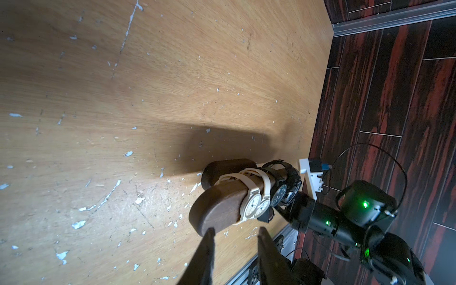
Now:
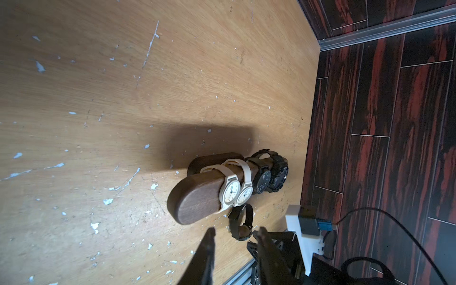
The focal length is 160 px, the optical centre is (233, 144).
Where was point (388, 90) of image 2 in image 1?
[406, 85]
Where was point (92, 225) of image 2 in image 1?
[59, 255]
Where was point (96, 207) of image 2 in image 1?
[62, 234]
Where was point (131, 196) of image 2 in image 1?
[110, 215]
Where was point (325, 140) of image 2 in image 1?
[331, 135]
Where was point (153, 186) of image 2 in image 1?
[138, 200]
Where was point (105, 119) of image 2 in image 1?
[68, 122]
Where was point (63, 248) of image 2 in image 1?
out of view
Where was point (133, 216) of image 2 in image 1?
[114, 237]
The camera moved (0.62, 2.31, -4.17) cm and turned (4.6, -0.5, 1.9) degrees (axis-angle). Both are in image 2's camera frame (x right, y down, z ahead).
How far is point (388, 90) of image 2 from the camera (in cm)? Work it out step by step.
Match in image 1: (406, 85)
Lens distortion: small
With the camera's turn undone = (406, 85) rotated by (-4.6, 0.5, -1.9) degrees = (402, 93)
Disparity in x = 402 - 388 = 14 px
Pixels from centre = 402 - 233 = 169 px
Depth = (focal length * move right - pixels from centre * move ahead) / disparity = (160 * 0.62 - 169 * (-4.17)) / 14 = (99.2 - (-704.73)) / 14 = 803.93 / 14 = 57.4 cm
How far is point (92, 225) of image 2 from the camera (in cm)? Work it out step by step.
Match in image 1: (59, 255)
Lens distortion: small, but non-square pixels can throw off triangulation
Depth: about 17.4 cm
